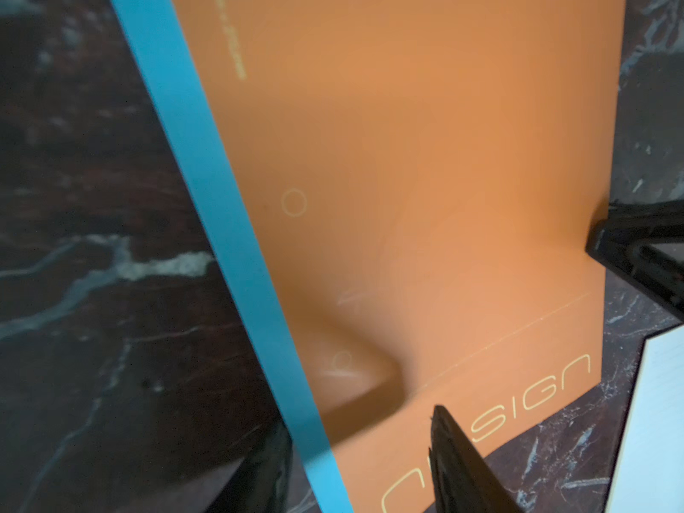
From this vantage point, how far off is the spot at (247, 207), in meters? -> 0.073
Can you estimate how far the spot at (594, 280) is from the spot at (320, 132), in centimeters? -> 14.1
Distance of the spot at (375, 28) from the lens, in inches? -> 2.9
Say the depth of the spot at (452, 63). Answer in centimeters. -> 8.1
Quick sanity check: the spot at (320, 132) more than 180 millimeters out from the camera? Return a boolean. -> False
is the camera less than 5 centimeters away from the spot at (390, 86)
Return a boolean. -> False
